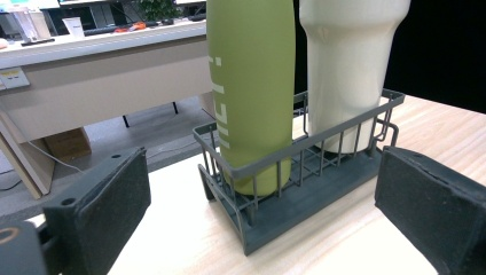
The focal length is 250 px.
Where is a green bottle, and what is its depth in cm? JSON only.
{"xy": [250, 24], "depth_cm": 16.4}
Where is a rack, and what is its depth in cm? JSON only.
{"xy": [328, 174], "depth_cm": 30.0}
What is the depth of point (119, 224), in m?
0.075
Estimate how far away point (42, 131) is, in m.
1.268
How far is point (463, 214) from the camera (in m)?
0.061
